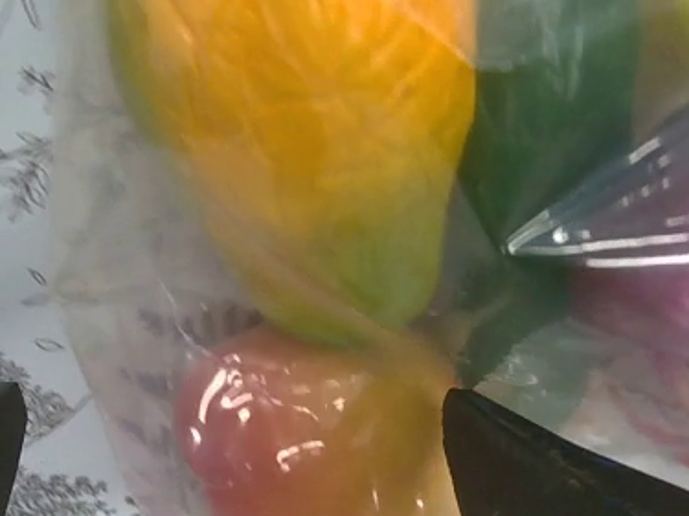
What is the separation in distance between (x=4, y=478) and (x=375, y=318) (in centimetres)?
7.8

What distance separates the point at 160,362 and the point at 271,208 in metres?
0.09

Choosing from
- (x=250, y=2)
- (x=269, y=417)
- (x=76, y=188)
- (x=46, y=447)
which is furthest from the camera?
(x=46, y=447)

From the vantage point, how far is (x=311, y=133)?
110mm

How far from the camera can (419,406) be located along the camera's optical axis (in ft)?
0.49

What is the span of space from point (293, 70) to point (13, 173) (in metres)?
0.09

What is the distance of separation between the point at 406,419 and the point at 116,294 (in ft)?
0.27

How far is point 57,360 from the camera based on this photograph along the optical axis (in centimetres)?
18.5

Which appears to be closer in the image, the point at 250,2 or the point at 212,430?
the point at 250,2

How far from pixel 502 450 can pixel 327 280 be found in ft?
0.13

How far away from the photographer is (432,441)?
15.5 cm

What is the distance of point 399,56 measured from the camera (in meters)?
0.11

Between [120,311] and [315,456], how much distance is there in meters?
0.07

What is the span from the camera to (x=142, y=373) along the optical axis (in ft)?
0.64

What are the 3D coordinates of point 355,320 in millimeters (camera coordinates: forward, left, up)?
(137, -2, -12)

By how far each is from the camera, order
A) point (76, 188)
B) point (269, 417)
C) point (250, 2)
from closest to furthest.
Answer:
point (250, 2)
point (269, 417)
point (76, 188)

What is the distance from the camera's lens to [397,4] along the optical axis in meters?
0.11

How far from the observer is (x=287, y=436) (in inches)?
5.59

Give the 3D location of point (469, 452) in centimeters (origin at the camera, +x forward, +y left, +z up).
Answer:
(13.6, -2.3, -3.6)

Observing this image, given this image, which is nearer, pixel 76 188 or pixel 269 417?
pixel 269 417

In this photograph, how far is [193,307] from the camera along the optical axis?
189 mm

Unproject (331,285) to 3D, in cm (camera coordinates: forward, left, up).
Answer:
(13.1, 0.3, -0.5)
